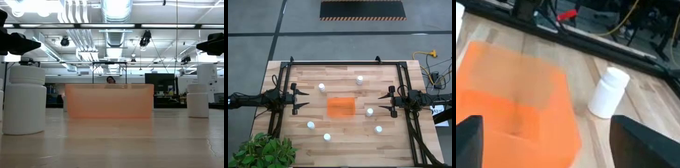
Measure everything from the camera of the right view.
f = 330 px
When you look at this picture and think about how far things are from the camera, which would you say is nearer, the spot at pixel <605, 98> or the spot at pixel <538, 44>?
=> the spot at pixel <605, 98>
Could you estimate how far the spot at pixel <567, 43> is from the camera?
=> about 756 millimetres
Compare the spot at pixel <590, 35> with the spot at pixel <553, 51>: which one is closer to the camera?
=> the spot at pixel <553, 51>
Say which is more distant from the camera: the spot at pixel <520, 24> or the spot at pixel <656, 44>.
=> the spot at pixel <656, 44>
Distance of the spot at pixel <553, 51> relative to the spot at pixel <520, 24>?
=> about 103 millimetres
